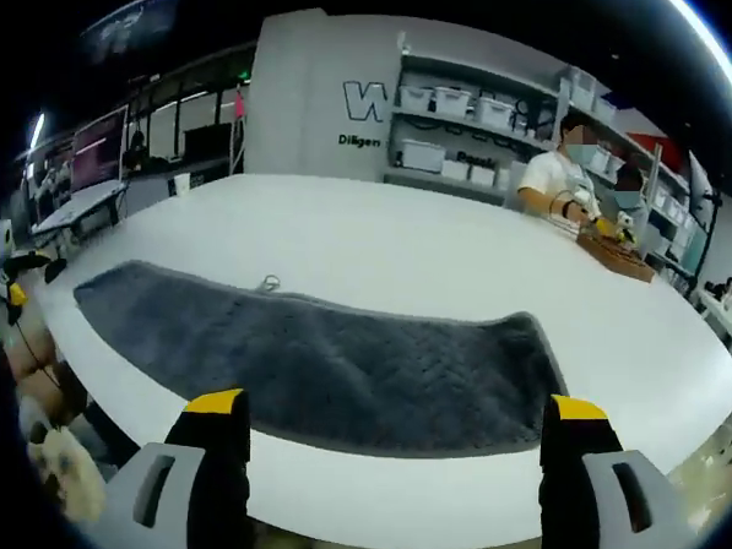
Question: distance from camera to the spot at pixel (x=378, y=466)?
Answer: Estimated at 15.8 cm.

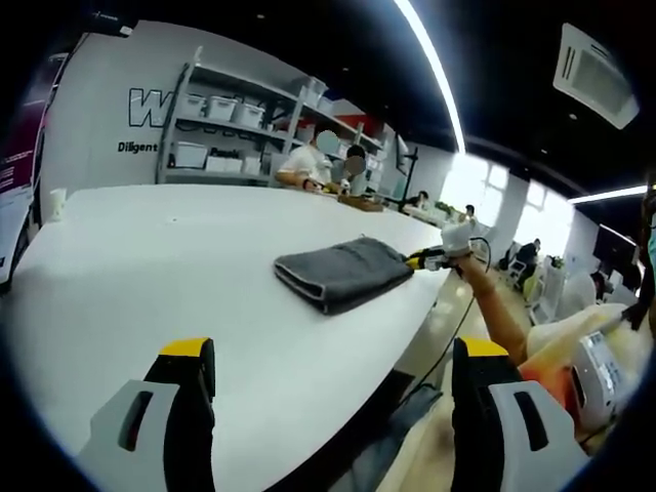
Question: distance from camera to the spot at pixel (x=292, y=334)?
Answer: Estimated at 26.0 cm.

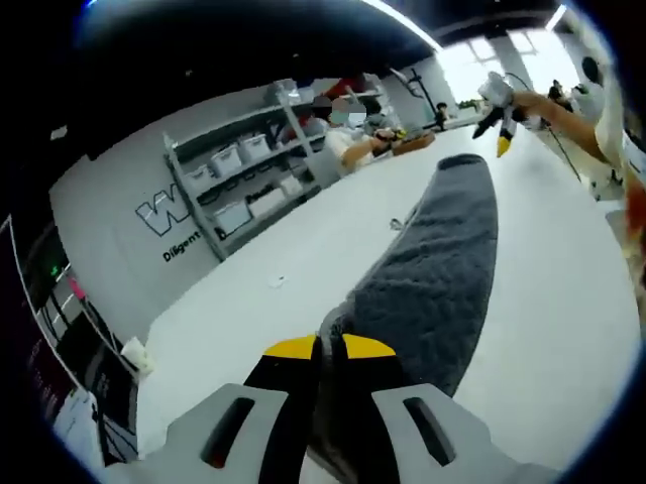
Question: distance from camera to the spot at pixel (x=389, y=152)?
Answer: Estimated at 149.4 cm.

